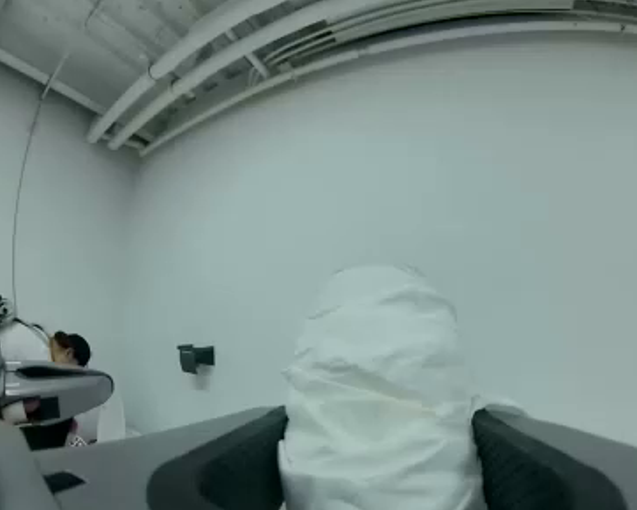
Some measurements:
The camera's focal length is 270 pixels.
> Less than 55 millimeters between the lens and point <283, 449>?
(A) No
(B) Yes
(A)
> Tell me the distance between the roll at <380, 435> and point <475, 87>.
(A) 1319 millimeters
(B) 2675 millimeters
(A)
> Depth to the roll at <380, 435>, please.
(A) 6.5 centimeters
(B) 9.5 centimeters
(A)
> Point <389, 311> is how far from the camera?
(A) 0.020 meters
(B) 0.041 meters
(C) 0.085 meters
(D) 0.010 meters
(C)
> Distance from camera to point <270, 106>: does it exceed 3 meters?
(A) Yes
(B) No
(B)
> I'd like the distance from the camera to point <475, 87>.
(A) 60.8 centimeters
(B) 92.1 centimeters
(B)
